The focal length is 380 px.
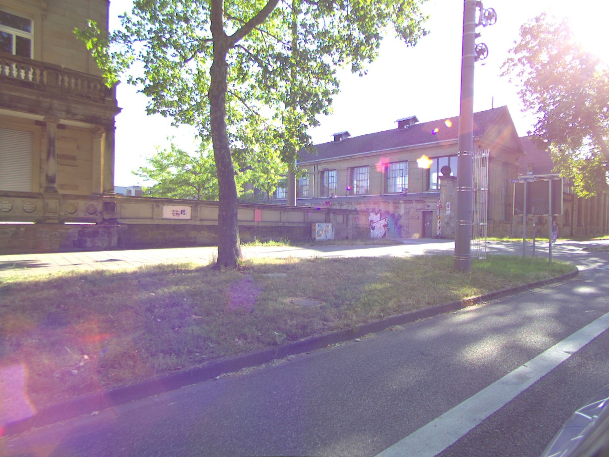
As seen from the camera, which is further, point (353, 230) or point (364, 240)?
point (353, 230)

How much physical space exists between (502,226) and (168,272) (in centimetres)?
3363

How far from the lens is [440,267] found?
434 inches

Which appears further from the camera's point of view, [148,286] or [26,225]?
[26,225]

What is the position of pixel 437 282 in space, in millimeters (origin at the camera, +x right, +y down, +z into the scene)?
(2902, 1132, 8446)

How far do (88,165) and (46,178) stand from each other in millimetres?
2451

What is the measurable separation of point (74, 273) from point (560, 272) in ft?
41.4

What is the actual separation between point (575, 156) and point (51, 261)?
46.6 m

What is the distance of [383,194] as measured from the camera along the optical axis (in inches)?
1443

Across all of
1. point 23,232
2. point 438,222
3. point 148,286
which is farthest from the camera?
point 438,222

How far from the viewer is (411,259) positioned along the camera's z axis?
12621mm

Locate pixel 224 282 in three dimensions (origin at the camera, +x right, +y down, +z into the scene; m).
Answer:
(-1.57, 1.01, 7.33)

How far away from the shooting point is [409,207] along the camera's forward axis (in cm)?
3075

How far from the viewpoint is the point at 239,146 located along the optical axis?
1366 cm

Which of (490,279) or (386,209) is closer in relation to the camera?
(490,279)

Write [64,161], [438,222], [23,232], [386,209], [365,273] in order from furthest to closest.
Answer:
[386,209] → [438,222] → [64,161] → [23,232] → [365,273]

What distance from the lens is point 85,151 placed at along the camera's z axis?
1330 centimetres

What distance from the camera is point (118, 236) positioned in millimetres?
12594

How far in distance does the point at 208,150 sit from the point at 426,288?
54.6 ft

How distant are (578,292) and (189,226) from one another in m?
12.0

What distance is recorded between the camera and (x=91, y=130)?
43.9ft

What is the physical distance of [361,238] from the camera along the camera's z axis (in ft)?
63.9

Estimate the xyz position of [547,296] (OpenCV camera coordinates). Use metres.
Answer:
(5.04, 1.37, 8.17)
